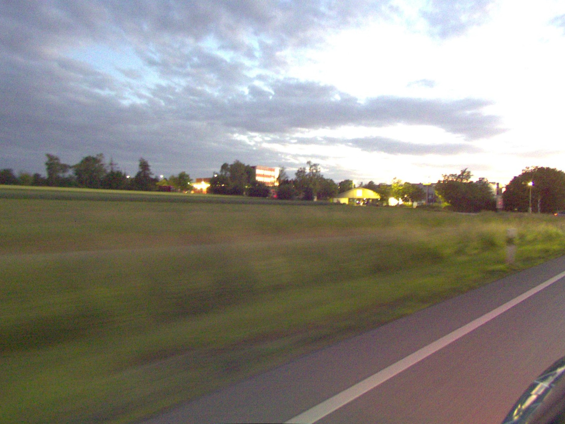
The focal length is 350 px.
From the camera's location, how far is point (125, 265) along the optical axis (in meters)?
5.67

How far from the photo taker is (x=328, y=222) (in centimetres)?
1706

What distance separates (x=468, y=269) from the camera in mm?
8802

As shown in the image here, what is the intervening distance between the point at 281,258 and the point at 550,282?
5.56 m

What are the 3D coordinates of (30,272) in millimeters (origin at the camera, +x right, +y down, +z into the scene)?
(-3855, 885, 5162)

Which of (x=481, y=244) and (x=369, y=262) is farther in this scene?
(x=481, y=244)

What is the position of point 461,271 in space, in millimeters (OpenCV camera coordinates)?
(4125, 1323, 8383)

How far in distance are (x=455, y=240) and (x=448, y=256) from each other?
100 cm

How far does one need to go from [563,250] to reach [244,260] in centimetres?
1330

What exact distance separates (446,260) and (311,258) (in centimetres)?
480

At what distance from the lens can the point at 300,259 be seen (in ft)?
25.4

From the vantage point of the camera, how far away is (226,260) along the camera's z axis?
6944 mm

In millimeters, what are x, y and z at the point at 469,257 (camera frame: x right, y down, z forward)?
(5938, 1373, 11507)

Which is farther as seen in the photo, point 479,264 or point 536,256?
point 536,256

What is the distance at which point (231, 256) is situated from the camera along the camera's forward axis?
21.7 feet

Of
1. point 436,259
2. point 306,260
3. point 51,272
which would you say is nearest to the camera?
point 51,272

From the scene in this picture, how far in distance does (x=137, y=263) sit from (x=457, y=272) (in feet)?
22.5

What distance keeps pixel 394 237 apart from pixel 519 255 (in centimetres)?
439

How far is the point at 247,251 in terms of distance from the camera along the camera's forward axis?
23.6 ft

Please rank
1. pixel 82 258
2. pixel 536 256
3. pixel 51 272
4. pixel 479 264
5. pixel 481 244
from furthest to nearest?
pixel 481 244 → pixel 536 256 → pixel 479 264 → pixel 82 258 → pixel 51 272

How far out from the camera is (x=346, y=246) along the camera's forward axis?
9.53 m

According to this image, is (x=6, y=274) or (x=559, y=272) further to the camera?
(x=559, y=272)

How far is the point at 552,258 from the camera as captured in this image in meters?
11.6
